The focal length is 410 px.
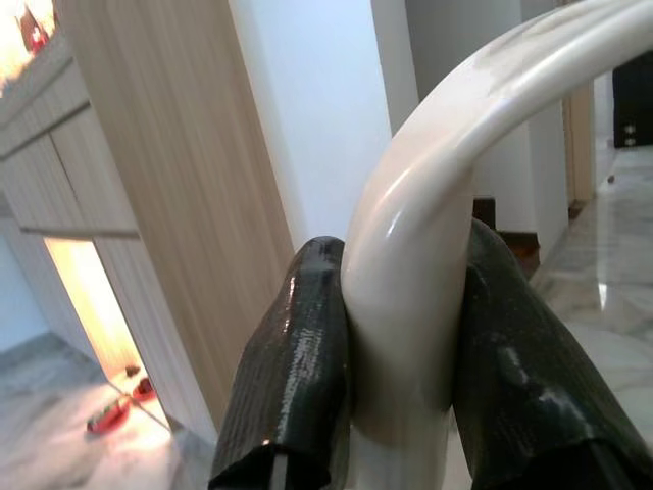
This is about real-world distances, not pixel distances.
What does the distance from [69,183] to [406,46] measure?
99.8 centimetres

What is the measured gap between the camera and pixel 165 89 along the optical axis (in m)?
0.988

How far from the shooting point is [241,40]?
44.38 inches

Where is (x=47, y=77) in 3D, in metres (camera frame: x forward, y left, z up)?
(1.006, 0.681, 0.392)

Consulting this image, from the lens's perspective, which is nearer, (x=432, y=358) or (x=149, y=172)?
(x=432, y=358)

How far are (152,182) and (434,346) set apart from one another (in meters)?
1.009

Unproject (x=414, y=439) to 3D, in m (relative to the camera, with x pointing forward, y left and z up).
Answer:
(0.076, -0.016, -0.037)

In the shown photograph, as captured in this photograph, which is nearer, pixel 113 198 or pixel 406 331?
pixel 406 331

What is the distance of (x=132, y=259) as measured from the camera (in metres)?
1.055

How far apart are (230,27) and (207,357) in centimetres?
89.5

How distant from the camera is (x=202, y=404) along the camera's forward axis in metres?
1.136

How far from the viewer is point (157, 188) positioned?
3.211 ft

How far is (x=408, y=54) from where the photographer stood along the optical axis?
3.108 ft

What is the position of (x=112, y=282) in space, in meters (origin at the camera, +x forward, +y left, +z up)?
(1.266, 0.657, -0.137)

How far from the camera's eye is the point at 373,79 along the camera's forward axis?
0.910m

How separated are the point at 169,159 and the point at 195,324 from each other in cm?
42.4

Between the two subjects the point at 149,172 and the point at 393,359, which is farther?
the point at 149,172

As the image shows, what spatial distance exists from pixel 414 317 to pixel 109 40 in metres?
1.066

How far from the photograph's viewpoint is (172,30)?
993 millimetres

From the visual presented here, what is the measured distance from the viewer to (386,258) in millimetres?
59

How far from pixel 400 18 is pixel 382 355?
102.2 cm
